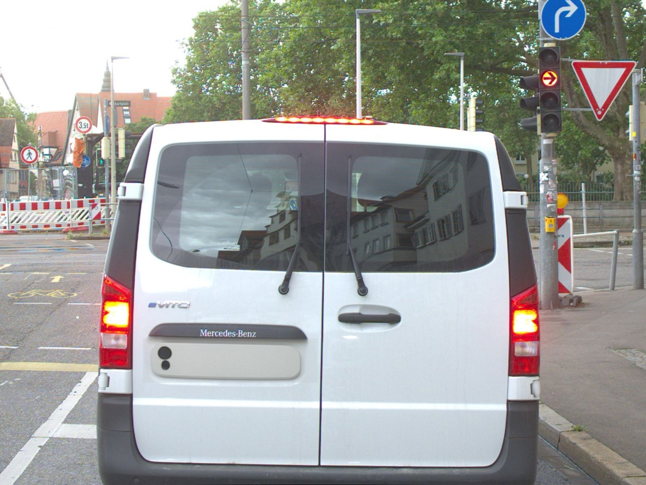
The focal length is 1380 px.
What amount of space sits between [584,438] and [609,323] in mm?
7832

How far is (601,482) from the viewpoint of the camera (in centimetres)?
778

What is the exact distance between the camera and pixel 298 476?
18.0 ft

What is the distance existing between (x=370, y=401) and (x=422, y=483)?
389 mm

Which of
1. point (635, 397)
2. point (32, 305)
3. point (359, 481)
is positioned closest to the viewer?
point (359, 481)

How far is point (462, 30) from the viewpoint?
41.8 metres

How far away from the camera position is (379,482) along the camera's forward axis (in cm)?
543

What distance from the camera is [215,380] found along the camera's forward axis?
540 cm

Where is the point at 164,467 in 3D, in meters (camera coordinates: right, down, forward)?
(-0.62, 0.88, 5.44)

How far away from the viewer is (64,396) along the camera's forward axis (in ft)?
34.9

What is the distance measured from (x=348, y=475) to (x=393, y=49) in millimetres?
42795

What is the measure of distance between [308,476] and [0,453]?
3359mm

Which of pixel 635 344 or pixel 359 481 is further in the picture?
pixel 635 344

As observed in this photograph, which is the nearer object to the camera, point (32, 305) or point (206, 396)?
point (206, 396)

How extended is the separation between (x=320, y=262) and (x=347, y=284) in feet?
0.45

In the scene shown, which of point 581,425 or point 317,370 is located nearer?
point 317,370

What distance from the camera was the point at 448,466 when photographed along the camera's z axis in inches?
217

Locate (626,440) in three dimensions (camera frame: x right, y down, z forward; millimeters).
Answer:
(1852, 1203, 8492)

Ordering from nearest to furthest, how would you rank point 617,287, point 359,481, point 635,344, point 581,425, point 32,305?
point 359,481 → point 581,425 → point 635,344 → point 32,305 → point 617,287

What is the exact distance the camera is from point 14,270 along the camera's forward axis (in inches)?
975

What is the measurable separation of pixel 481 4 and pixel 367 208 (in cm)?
3778

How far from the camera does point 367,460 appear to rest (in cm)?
549

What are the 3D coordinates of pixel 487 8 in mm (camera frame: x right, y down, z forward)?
(5037, -7093, 42340)
